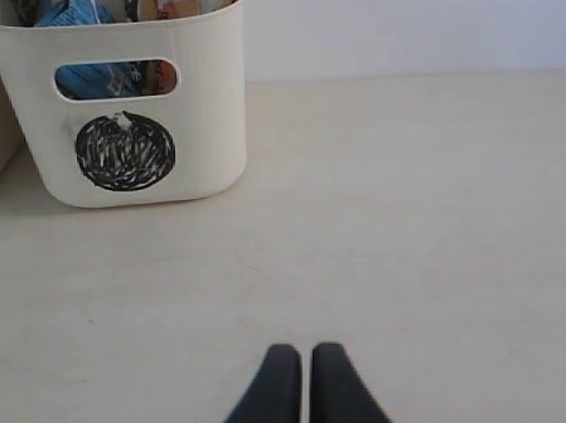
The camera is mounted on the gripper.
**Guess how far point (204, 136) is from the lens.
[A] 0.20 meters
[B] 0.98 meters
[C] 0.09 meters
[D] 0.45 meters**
[D] 0.45 meters

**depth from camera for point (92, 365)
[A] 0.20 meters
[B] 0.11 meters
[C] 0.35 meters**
[C] 0.35 meters

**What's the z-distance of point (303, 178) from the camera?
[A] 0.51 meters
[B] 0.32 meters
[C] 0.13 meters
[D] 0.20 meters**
[A] 0.51 meters

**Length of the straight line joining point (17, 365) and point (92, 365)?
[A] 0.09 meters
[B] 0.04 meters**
[B] 0.04 meters

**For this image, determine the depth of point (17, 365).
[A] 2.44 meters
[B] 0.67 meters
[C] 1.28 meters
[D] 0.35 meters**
[D] 0.35 meters

